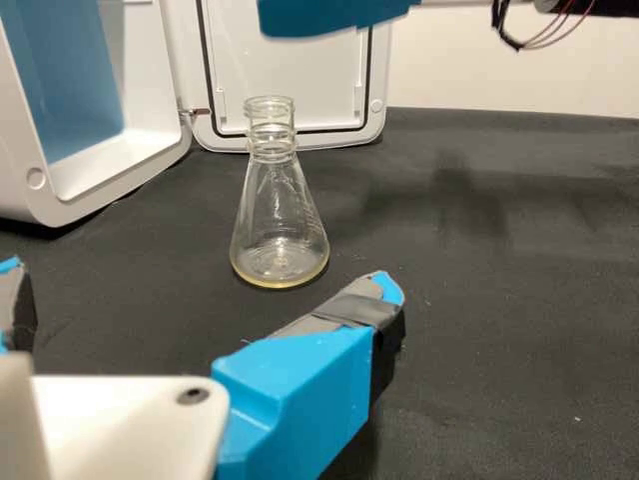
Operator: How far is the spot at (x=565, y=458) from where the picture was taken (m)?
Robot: Approx. 0.219 meters
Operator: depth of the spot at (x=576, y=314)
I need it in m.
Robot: Approx. 0.312 meters
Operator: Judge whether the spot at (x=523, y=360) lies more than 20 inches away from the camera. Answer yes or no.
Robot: No
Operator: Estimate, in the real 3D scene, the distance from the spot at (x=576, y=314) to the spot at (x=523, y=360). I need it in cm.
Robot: Approx. 6.9 centimeters
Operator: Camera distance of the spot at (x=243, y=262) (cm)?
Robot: Approx. 31.7 centimeters
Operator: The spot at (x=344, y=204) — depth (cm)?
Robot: Approx. 46.7 centimeters
